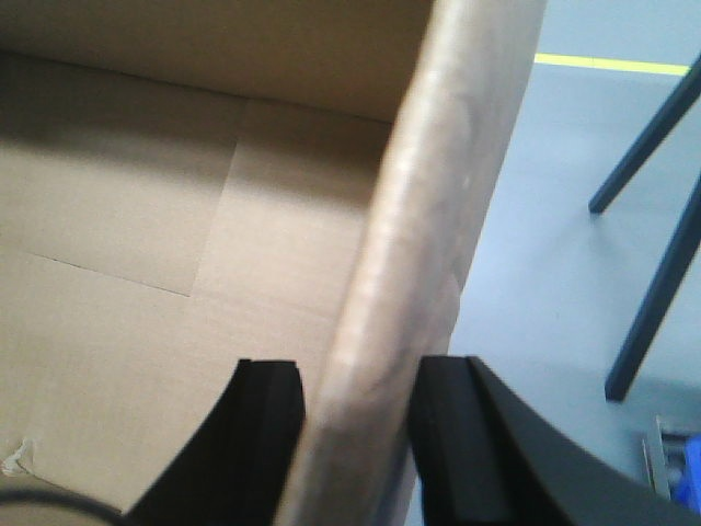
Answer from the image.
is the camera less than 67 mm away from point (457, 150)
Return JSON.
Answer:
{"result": false}
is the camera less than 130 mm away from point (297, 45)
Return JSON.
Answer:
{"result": false}
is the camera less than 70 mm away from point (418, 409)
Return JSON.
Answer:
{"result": false}
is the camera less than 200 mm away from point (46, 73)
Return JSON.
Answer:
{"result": false}
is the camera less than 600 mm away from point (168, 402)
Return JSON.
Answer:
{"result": true}
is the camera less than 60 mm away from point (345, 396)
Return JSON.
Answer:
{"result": false}
